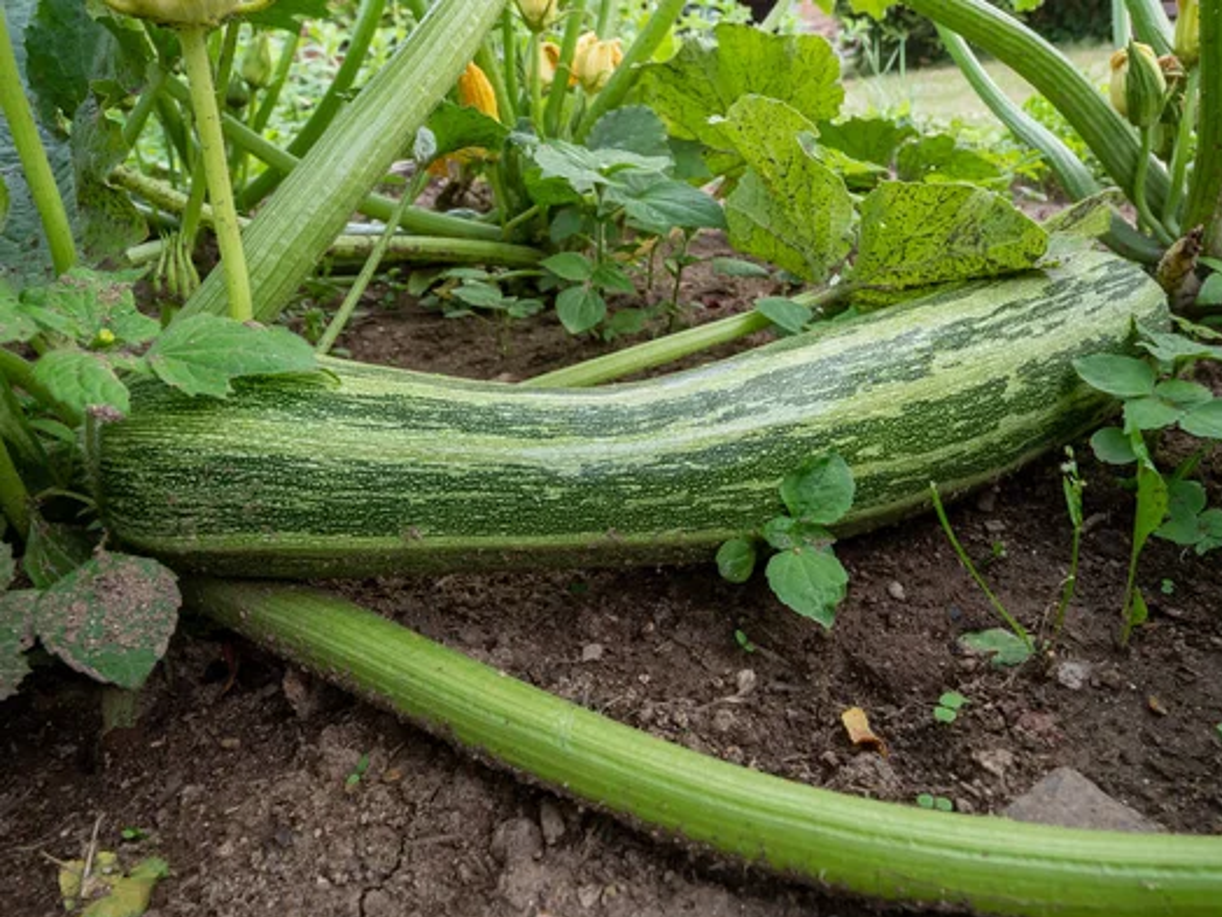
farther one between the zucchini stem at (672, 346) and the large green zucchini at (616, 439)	zucchini stem
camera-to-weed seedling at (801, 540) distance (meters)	0.61
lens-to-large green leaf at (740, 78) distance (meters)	0.80
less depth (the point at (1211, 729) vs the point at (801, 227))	point at (1211, 729)
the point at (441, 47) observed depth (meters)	0.66
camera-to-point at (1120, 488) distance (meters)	0.69
